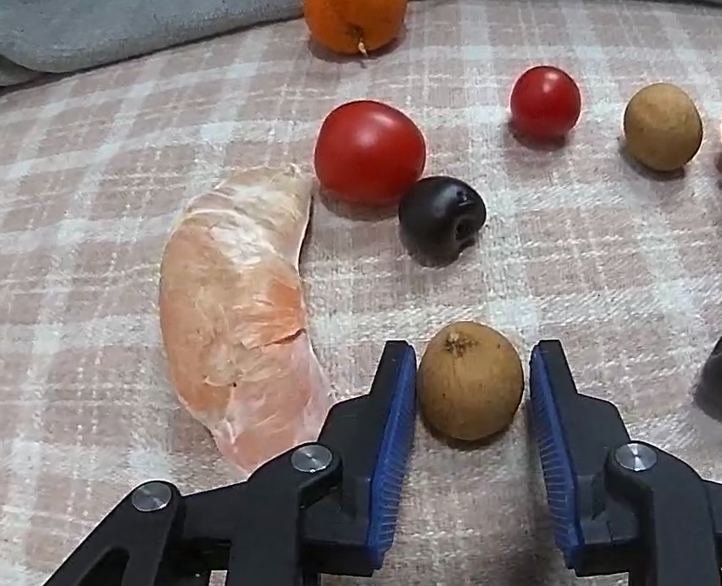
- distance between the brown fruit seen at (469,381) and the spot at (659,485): 5.0 centimeters
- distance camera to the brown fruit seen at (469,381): 11.3 centimeters
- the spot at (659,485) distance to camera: 6.8 centimeters
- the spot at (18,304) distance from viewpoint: 16.0 centimeters
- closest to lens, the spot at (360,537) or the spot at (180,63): the spot at (360,537)
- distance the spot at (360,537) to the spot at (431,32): 19.6 centimeters
